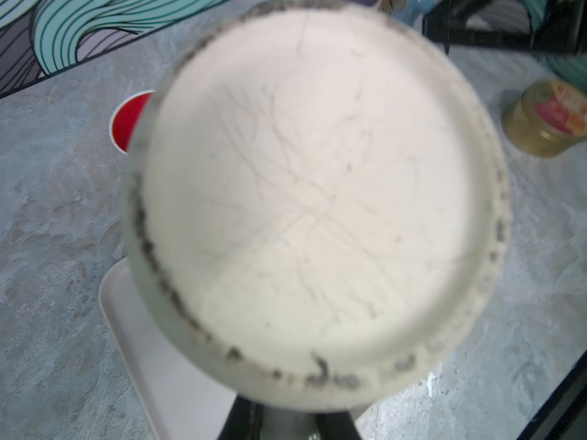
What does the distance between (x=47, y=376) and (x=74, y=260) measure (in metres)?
0.113

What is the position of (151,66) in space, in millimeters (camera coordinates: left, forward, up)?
(228, 398, 230)

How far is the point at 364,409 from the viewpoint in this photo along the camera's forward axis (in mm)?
246

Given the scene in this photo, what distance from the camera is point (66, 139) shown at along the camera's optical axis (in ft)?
1.129

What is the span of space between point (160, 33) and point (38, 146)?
0.254 metres

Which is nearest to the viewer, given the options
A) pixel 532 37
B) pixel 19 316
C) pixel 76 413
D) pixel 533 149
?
pixel 532 37

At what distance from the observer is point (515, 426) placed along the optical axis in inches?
9.96

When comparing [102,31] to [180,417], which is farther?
[102,31]

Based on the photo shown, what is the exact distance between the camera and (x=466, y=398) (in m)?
0.259

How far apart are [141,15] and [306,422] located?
59.3 cm

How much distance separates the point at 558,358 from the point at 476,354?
9.3 centimetres

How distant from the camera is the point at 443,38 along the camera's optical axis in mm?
163

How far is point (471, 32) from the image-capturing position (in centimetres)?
14.9

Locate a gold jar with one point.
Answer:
[550,118]

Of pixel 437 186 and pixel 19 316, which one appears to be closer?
pixel 437 186

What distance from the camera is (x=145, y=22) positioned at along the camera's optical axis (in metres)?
0.439

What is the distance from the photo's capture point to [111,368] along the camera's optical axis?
0.250 m

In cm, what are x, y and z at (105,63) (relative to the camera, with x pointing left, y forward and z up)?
(30.2, 39.5, 23.4)
